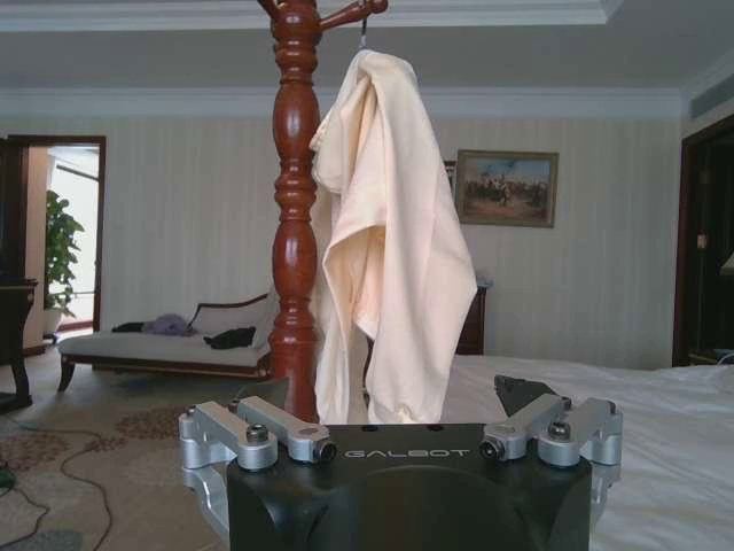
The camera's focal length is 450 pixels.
more distant: the stand at column 296, row 230 or the chaise at column 161, row 343 ... The chaise.
line length the chaise at column 161, row 343 to the stand at column 296, row 230 ... 295 centimetres.
the point at column 77, row 209 distance from lens ... 516 centimetres.
closer one (the point at column 697, row 30, the point at column 716, row 427) ... The point at column 716, row 427.
depth separation the point at column 665, row 527 to the point at column 173, row 220 ... 343 centimetres.
camera depth of the point at column 516, row 327 ... 377 centimetres.
d(the point at column 516, row 327, the point at column 716, row 427) ... 276 centimetres.
